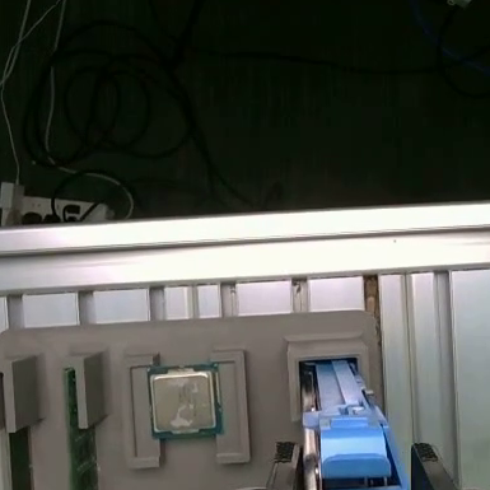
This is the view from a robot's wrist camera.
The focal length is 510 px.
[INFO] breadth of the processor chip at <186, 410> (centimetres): 3.4
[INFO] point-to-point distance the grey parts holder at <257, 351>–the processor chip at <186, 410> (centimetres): 4.7
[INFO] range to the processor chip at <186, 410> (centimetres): 26.1
